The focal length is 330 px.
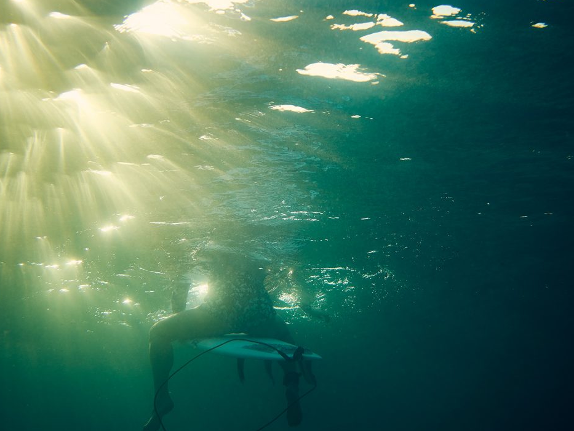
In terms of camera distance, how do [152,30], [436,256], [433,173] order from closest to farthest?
[152,30] → [433,173] → [436,256]

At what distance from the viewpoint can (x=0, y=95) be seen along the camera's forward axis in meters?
6.25

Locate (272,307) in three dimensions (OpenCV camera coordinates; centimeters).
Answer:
(-42, 243, 853)

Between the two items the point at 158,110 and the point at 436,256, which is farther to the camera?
the point at 436,256

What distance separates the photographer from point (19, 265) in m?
16.2

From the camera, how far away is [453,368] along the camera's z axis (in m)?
59.8

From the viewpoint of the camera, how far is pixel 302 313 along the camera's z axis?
28.8 metres

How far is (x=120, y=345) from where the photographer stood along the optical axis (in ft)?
138

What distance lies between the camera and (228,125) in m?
7.42

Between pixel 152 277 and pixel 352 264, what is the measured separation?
35.9 feet

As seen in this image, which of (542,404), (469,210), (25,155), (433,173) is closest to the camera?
(25,155)

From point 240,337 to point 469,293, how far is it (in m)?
23.5

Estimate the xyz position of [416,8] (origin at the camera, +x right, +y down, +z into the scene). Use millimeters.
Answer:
(2138, -3458, 5704)

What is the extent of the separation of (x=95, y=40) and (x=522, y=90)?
887cm

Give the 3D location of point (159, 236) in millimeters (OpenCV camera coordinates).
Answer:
(-5000, 811, 12320)

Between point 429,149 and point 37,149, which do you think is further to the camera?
point 429,149

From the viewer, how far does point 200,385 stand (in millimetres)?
76262

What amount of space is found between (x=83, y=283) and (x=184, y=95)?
1728 cm

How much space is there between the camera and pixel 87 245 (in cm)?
1373

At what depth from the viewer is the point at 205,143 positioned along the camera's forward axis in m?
7.88

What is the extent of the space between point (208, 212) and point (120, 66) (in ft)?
18.8

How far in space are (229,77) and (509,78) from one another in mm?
5957

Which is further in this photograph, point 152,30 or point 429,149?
point 429,149
